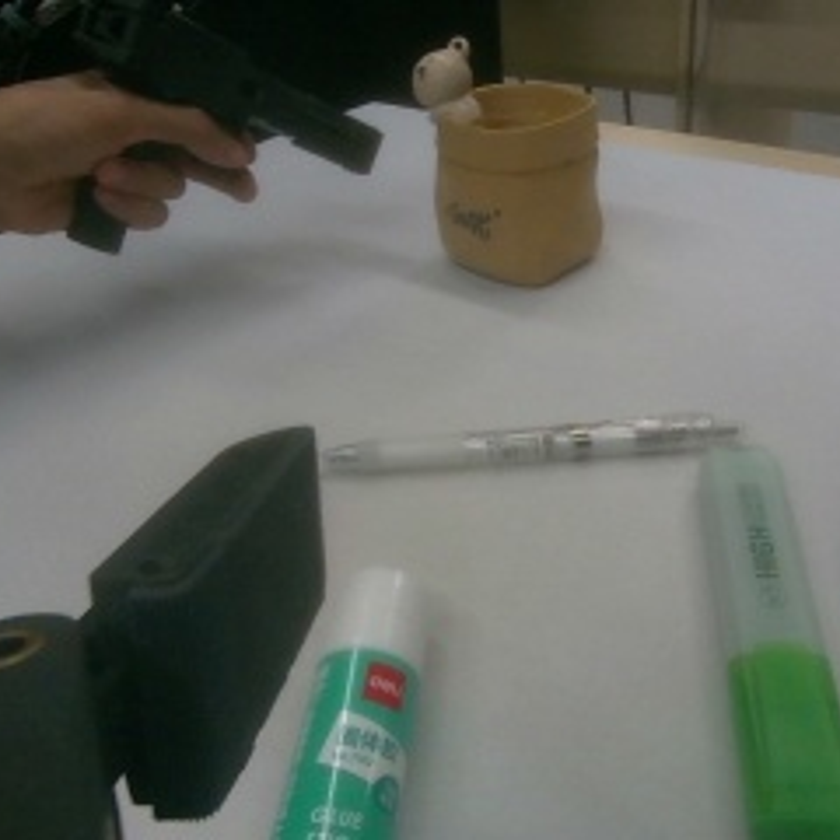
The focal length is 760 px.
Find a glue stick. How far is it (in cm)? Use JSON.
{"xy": [344, 785], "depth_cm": 15.4}
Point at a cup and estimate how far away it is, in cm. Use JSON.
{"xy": [516, 166], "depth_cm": 33.8}
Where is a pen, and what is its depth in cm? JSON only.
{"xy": [663, 432], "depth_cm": 26.9}
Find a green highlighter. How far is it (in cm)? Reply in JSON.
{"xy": [803, 792], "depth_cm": 15.4}
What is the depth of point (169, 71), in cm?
31.6
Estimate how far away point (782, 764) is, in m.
0.159
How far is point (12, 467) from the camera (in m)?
0.292
